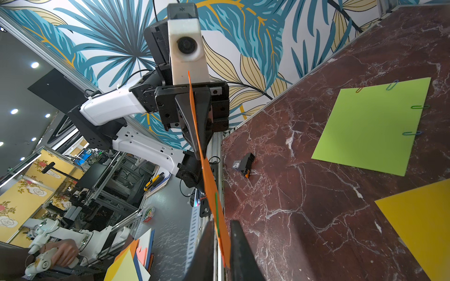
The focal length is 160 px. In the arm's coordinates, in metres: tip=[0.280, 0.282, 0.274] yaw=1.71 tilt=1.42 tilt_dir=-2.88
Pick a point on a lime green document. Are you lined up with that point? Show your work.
Lime green document: pixel (363, 141)
Going straight down, the gripper lands: below the image
Gap right in the image ≈ 0.169 m
Gap up in the image ≈ 0.212 m
Image right, in the arm's axes = (cos(yaw), sin(yaw)) = (cos(1.71), sin(1.71)) = (-0.139, 0.990)
Image up, in the arm's axes = (-sin(yaw), cos(yaw)) = (-0.990, -0.139)
Move = gap right * image right + gap up * image up = 0.169 * (-0.139, 0.990) + 0.212 * (-0.990, -0.139) = (-0.233, 0.138) m
New position = tip + move = (0.280, 0.282) + (-0.233, 0.138) = (0.047, 0.420) m
Distance to move = sqrt((-0.233)^2 + 0.138^2) = 0.271 m
Lined up (within 0.02 m)? 0.271 >= 0.02, so no
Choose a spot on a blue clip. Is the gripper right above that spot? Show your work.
Blue clip: pixel (406, 133)
Going straight down, the gripper lands: below the image
Gap right in the image ≈ 0.223 m
Gap up in the image ≈ 0.189 m
Image right, in the arm's axes = (cos(yaw), sin(yaw)) = (cos(1.71), sin(1.71)) = (-0.139, 0.990)
Image up, in the arm's axes = (-sin(yaw), cos(yaw)) = (-0.990, -0.139)
Move = gap right * image right + gap up * image up = 0.223 * (-0.139, 0.990) + 0.189 * (-0.990, -0.139) = (-0.218, 0.194) m
New position = tip + move = (0.280, 0.282) + (-0.218, 0.194) = (0.062, 0.476) m
Distance to move = sqrt((-0.218)^2 + 0.194^2) = 0.292 m
Lined up (within 0.02 m)? 0.292 >= 0.02, so no
